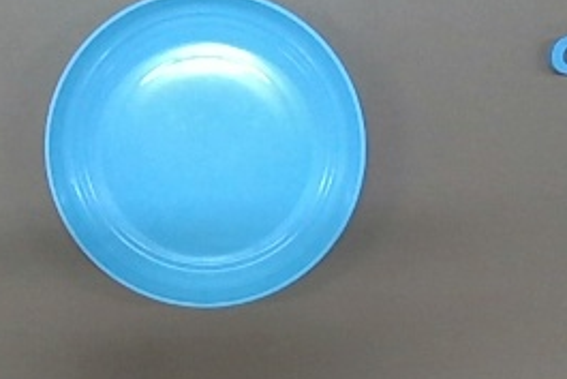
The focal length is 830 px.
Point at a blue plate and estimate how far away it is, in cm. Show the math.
Location: (208, 138)
Edge pixels: (93, 35), (318, 260)
Size in pixels = √((318 − 93)² + (260 − 35)²) = 318 px
Physical size ≈ 19.7 cm
Depth = focal length × physical size ÷ size in pixels = 830 × 19.7 ÷ 318 = 51.4 cm
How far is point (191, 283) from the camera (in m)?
0.53
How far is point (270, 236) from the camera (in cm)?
53.7
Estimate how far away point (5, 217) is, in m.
0.54
